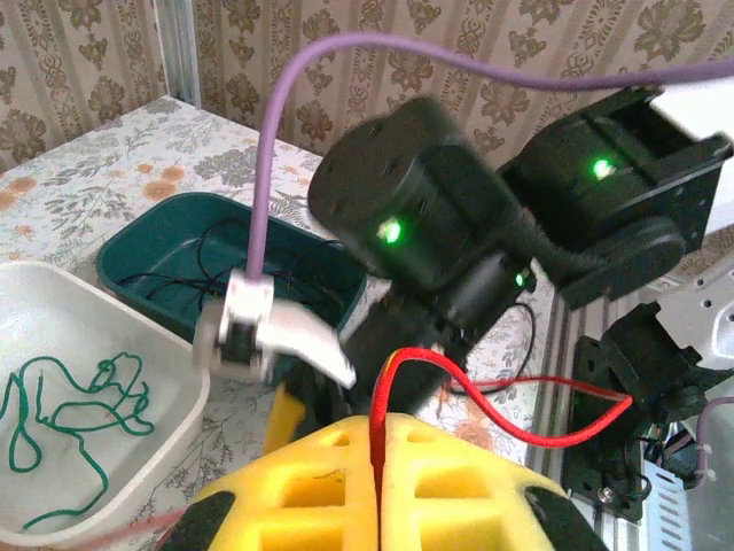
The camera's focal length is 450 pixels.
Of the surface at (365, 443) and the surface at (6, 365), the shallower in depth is the surface at (365, 443).
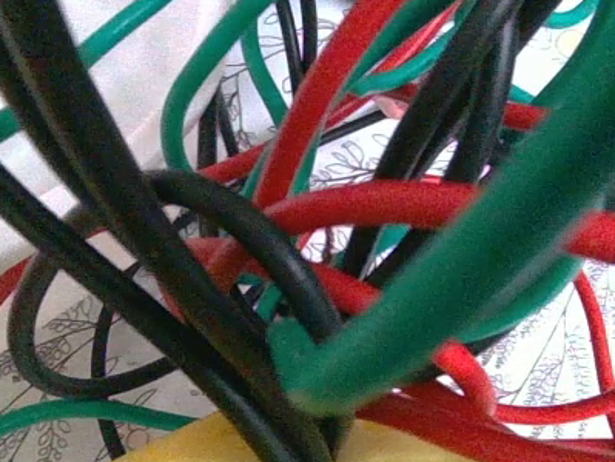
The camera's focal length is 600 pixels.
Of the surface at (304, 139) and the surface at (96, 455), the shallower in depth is the surface at (304, 139).
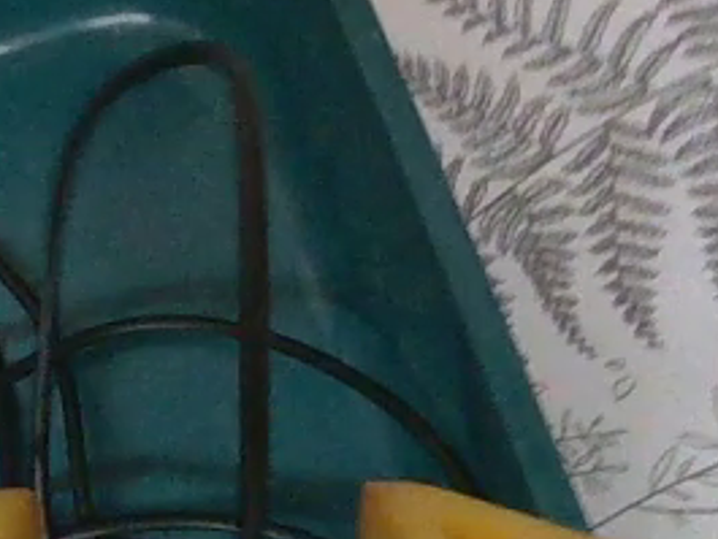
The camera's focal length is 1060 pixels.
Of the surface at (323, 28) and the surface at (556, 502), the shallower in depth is the surface at (556, 502).
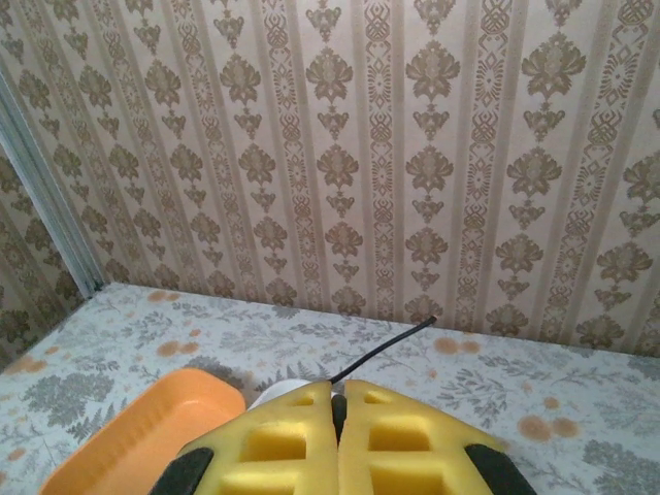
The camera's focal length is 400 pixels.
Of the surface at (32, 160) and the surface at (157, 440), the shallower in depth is the surface at (157, 440).
